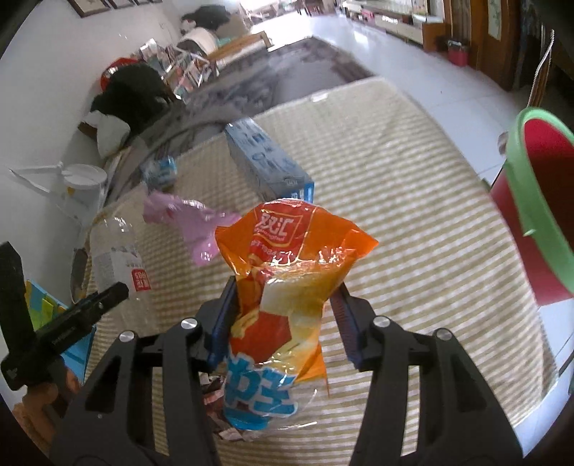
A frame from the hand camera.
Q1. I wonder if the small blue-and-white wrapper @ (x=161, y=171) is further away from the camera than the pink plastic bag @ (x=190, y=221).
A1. yes

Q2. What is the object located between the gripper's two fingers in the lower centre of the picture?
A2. It is a crumpled, shiny plastic wrapper or snack bag.

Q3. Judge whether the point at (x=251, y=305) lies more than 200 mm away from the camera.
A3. no

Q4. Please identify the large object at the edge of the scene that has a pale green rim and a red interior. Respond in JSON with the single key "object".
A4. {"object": "round tub or basin"}

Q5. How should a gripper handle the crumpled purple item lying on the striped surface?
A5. It should pinch a raised fold gently and lift slowly, as the item appears light and flexible.

